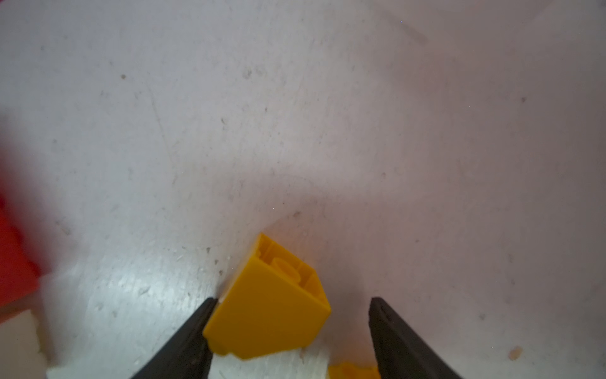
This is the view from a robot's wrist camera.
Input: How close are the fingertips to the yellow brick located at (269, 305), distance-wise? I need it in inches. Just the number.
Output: 1
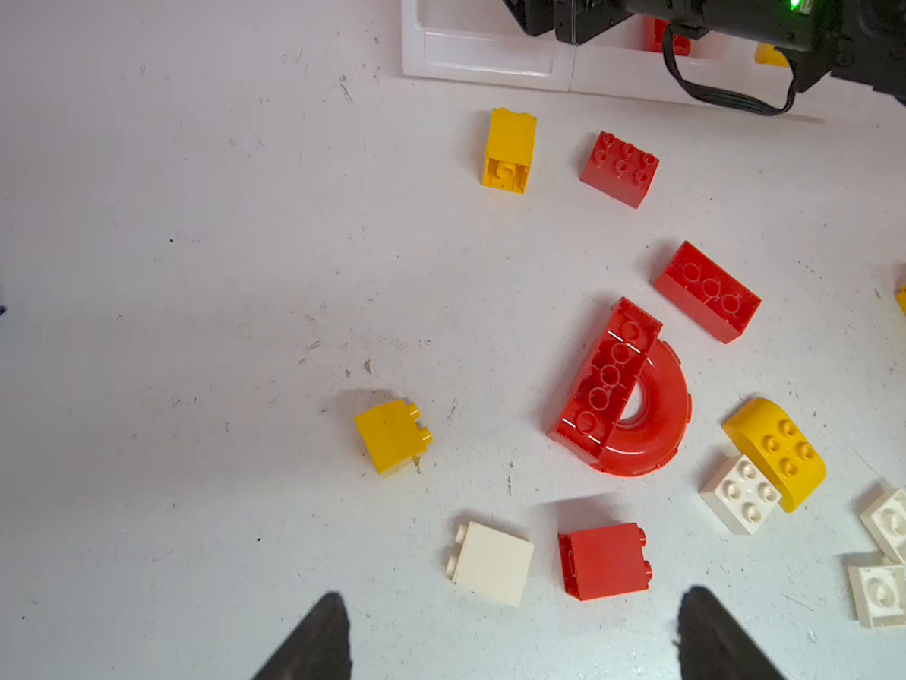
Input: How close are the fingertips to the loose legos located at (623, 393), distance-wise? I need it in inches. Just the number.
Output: 9
